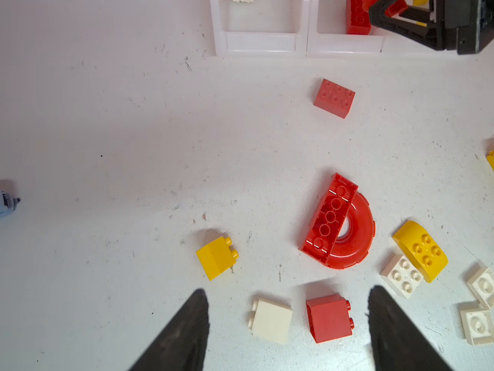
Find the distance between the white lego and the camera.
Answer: about 27.3 centimeters
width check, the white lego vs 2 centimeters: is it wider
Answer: yep
